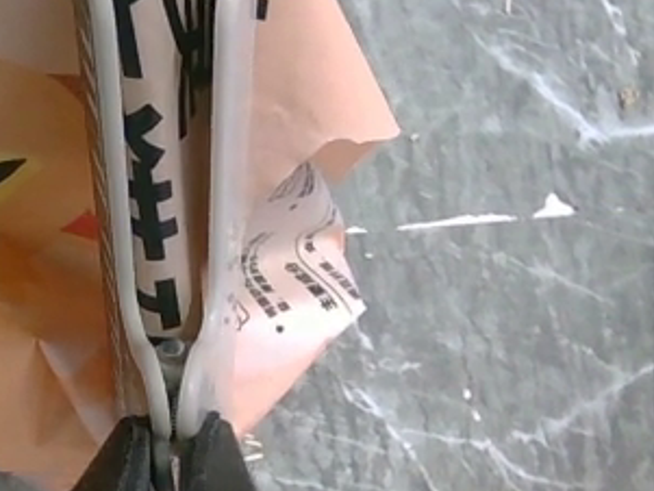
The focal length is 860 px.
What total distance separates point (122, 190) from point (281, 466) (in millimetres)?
195

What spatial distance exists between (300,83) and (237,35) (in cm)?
2.1

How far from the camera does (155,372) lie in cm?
13.3

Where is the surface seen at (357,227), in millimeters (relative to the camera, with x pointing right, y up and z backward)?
(10, 6, -323)

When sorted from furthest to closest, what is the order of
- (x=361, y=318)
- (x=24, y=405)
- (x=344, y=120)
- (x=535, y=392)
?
(x=535, y=392) → (x=361, y=318) → (x=24, y=405) → (x=344, y=120)

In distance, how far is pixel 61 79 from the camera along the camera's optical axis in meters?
0.139

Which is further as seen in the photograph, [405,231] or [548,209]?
[548,209]

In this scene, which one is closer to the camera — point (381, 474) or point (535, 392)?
point (381, 474)

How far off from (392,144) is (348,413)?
0.103m

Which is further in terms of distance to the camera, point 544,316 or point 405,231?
point 544,316

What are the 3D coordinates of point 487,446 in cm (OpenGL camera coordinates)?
(6.5, -8.3, -35.7)

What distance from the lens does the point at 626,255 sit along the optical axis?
1.344 feet

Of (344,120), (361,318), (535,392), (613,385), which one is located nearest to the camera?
(344,120)

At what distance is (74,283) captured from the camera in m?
0.175

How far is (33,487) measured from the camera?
24.7 cm

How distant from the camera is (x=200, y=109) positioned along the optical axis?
0.128 metres

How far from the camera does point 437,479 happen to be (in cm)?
34.1

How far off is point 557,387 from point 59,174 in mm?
283

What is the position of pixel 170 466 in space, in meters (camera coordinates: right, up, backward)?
(-0.021, -0.030, -0.114)

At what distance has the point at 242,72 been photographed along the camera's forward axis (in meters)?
0.127

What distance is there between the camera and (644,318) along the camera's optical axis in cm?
41.6

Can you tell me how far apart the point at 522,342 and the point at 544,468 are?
0.057 metres
